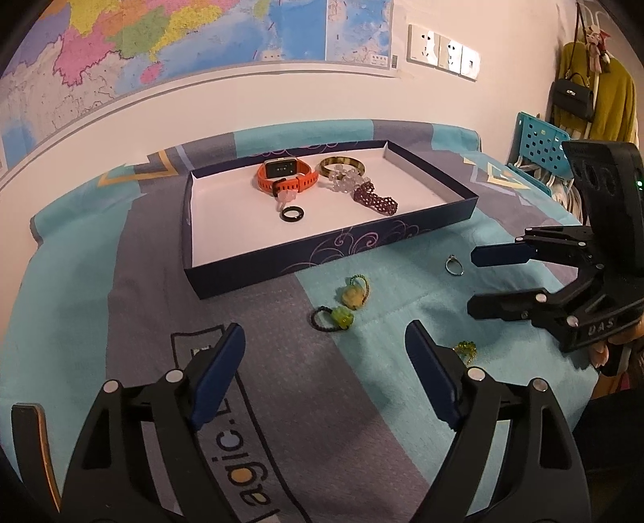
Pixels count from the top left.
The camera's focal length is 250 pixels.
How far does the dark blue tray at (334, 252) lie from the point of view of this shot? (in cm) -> 19
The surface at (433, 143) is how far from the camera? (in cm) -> 49
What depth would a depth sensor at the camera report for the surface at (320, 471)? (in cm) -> 9
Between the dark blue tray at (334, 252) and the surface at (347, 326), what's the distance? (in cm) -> 6
